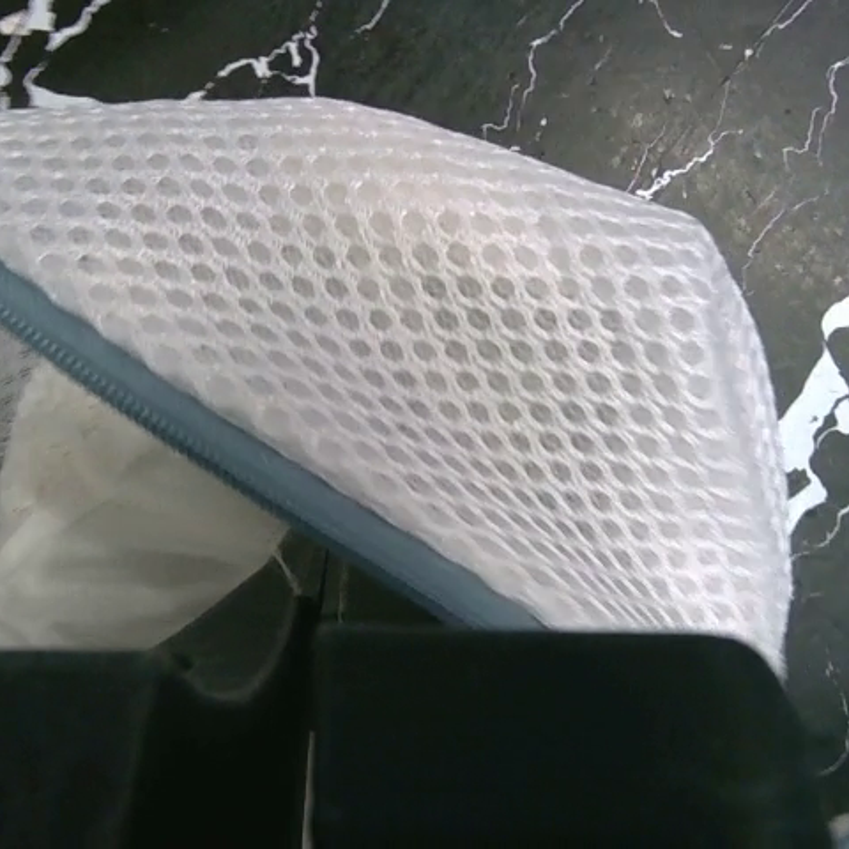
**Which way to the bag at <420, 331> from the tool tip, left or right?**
Right.

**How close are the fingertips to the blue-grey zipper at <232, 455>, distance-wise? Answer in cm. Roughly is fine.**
Approx. 6 centimetres.

